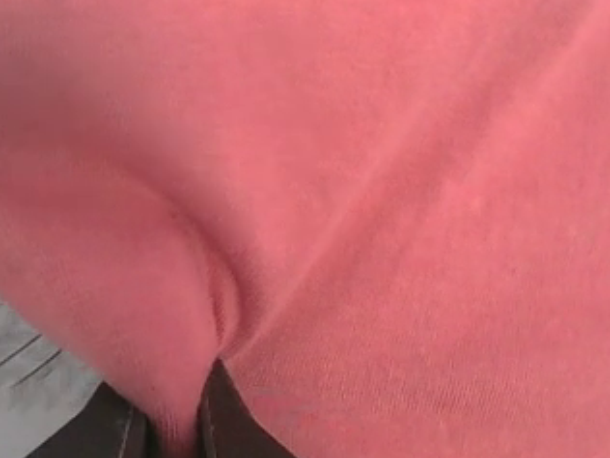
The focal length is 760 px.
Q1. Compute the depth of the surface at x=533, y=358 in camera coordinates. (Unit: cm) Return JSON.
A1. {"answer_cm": 14.1}

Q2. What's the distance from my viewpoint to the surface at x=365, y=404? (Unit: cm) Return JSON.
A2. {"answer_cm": 13.4}

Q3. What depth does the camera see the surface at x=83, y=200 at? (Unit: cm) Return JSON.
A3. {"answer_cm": 10.9}

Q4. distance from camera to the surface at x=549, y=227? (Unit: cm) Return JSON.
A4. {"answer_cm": 13.9}

